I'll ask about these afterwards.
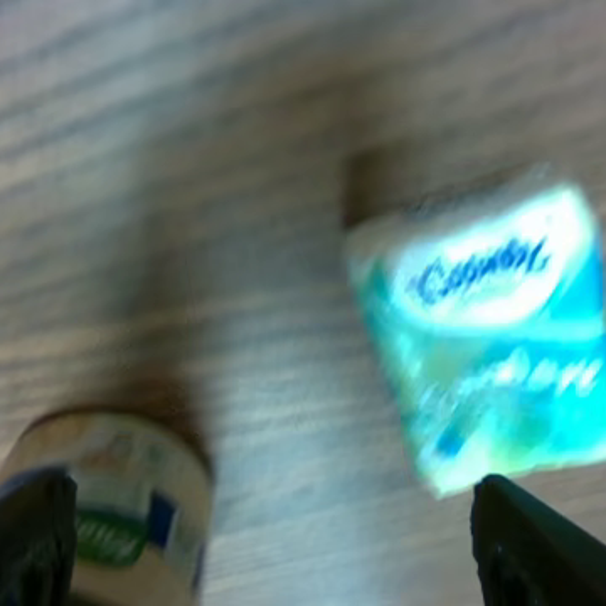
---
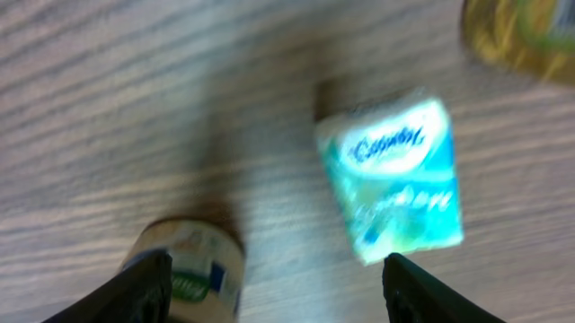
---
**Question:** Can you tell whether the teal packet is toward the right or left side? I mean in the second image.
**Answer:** Right

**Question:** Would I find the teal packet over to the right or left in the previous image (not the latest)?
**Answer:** Right

